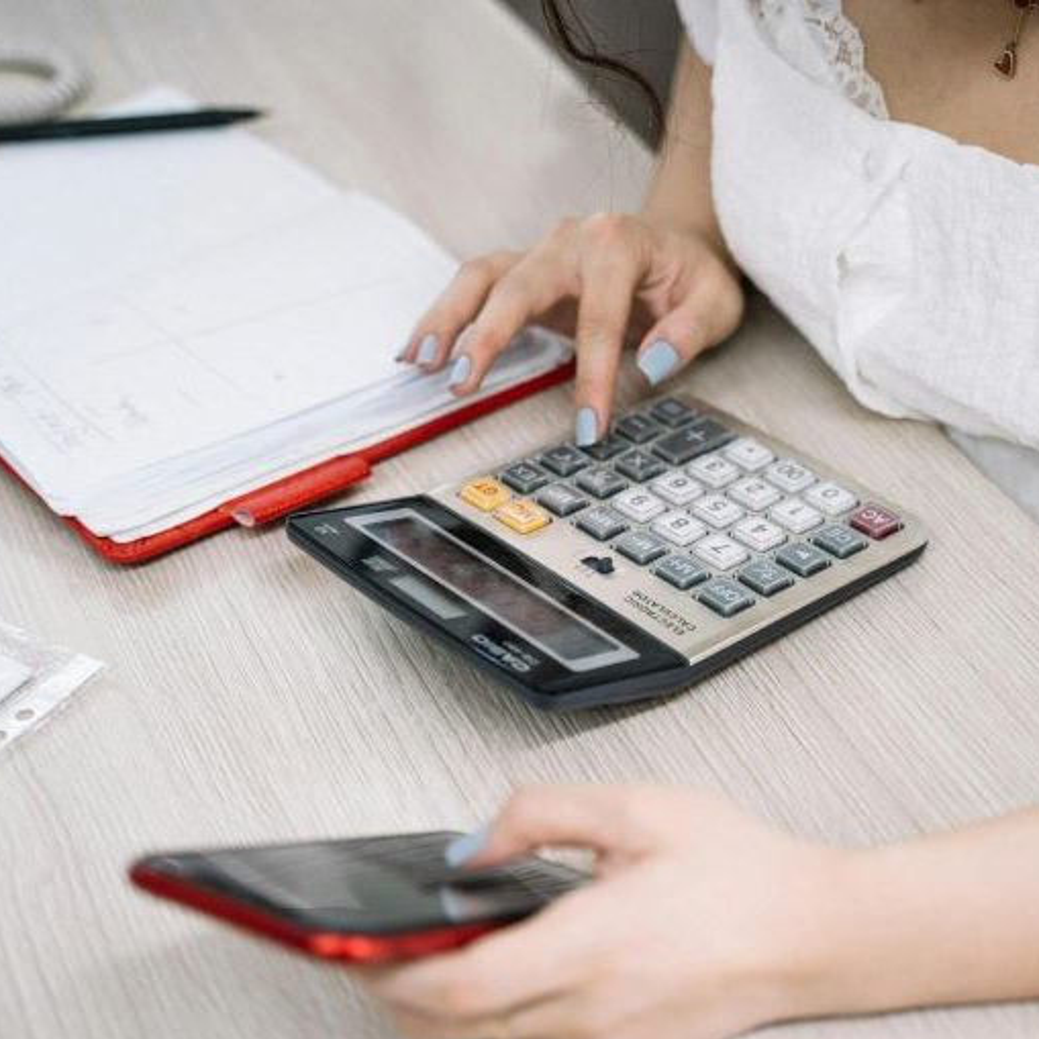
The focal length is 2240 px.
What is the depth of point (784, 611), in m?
0.730
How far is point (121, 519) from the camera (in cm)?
77.8
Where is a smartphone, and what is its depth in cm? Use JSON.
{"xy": [358, 893], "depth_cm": 57.0}
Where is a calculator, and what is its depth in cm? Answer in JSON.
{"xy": [619, 556], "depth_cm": 75.5}
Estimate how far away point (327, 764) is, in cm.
68.7
